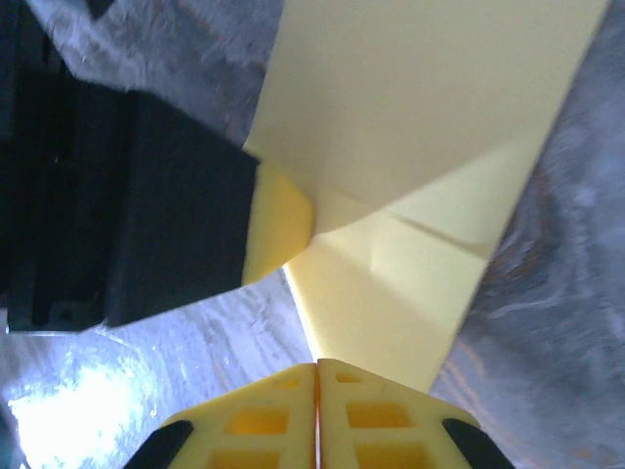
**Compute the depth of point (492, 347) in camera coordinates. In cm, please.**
11.1 cm.

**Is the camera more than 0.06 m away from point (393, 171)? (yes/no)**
Yes.

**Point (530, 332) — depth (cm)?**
10.6 cm.

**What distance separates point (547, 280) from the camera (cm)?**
10.3 cm.

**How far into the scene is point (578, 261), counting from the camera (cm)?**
9.9 cm.

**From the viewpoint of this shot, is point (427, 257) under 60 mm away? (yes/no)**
No.

